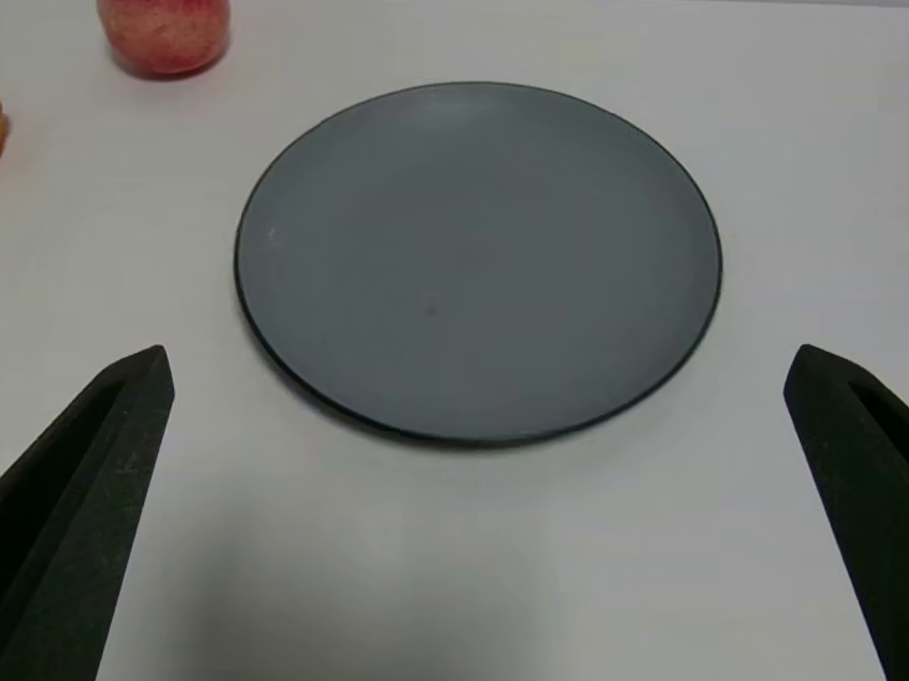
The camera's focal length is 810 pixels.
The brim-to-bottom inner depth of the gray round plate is 15 mm.
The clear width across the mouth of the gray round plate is 208 mm.
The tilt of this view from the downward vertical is 38°.
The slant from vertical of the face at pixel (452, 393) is 82°.
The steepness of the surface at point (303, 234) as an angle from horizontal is 18°.
